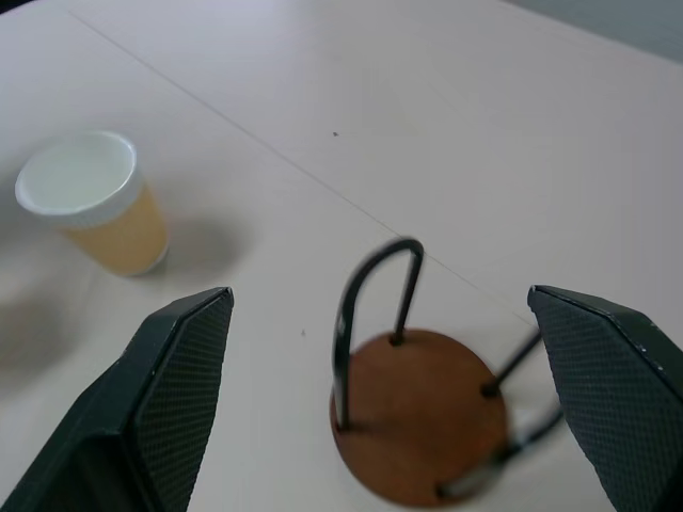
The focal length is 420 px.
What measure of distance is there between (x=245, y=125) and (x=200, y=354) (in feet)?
1.198

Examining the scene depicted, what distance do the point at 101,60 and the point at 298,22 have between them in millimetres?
234

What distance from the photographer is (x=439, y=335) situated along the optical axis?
0.268 m

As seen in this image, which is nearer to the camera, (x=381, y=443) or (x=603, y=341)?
(x=603, y=341)

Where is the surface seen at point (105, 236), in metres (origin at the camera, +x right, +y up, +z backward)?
(-0.149, 0.012, -0.268)

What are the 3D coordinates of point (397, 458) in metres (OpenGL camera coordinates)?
(0.034, -0.111, -0.228)

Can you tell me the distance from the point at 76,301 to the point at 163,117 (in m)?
0.206

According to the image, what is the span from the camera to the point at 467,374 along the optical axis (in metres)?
0.252

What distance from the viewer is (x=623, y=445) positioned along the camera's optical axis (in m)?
0.070

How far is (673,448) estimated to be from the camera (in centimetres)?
6.0

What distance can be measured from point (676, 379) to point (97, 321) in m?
0.325

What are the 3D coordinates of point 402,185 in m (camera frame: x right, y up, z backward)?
(0.057, 0.060, -0.361)

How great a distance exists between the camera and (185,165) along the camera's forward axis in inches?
14.95

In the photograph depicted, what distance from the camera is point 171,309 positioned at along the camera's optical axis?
0.082 metres

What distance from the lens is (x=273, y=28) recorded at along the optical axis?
1.662 feet

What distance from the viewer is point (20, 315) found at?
0.301 m

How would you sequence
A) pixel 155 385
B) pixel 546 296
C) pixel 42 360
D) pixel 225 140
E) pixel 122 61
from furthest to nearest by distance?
pixel 122 61 > pixel 225 140 > pixel 42 360 > pixel 546 296 > pixel 155 385

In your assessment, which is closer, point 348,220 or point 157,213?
point 157,213

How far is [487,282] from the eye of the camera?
300 mm

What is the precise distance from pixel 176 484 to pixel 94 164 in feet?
0.891

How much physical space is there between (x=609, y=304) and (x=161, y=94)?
18.41 inches

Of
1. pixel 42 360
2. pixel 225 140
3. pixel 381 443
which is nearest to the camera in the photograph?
pixel 381 443
